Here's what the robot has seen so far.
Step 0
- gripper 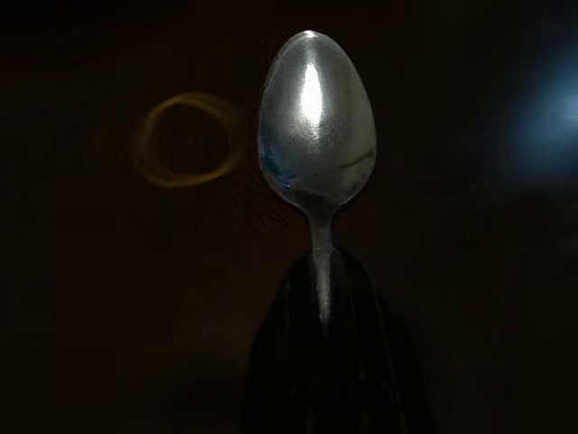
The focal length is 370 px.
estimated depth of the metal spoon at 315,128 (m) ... 0.11
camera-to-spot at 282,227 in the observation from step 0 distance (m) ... 0.11
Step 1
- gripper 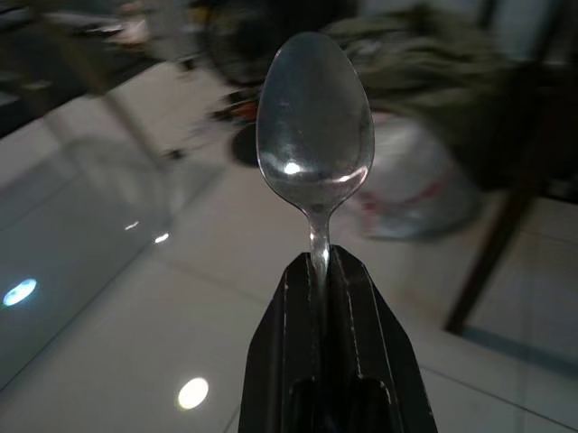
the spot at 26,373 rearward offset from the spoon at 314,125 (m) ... 0.82
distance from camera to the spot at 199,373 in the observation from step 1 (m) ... 0.90
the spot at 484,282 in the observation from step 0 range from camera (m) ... 0.10
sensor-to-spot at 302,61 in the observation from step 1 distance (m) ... 0.13
